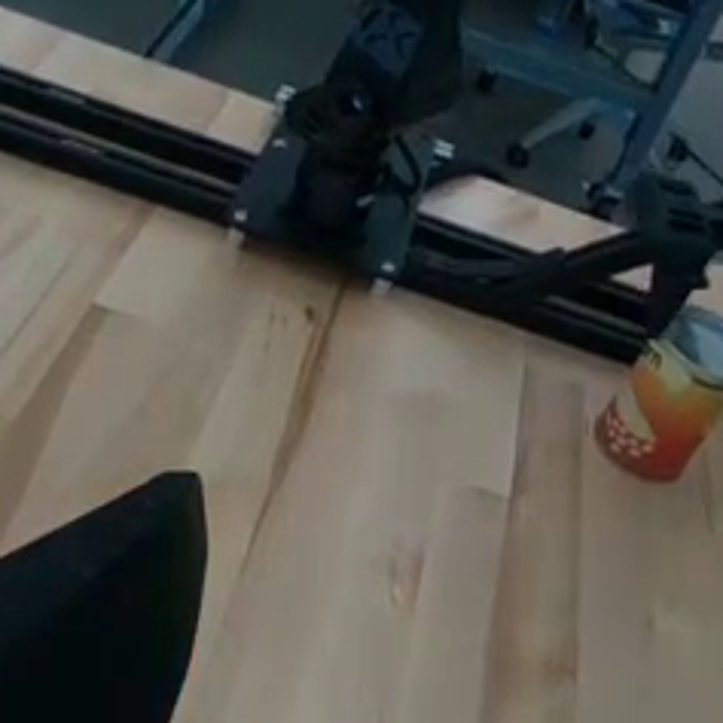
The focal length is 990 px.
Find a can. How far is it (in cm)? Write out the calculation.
Pixel: (697, 367)
Endpoints: (637, 364), (716, 422)
Size in the image = sqrt((716 - 637)^2 + (422 - 364)^2) = 98 px
Real size ≈ 6.0 cm
Distance = focal length * real size / size in the image = 990 * 6.0 / 98 = 60.6 cm
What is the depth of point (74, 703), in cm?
7.5
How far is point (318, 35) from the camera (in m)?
2.825
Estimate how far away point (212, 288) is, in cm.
65.3
